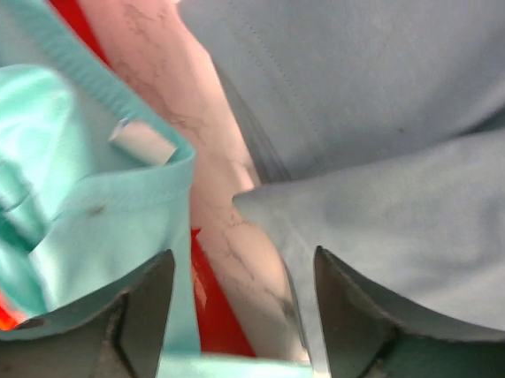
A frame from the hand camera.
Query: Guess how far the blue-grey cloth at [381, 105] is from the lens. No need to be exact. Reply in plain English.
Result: Approximately 15 cm.
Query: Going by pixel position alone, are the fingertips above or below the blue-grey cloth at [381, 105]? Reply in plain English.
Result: The fingertips appear below the blue-grey cloth at [381, 105] in the picture.
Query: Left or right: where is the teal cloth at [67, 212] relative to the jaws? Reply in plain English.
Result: Easy: left.
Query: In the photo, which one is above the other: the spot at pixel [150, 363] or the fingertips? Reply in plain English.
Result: In the photo, the fingertips are above the spot at pixel [150, 363].
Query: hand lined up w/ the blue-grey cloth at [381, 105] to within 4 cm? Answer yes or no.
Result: no
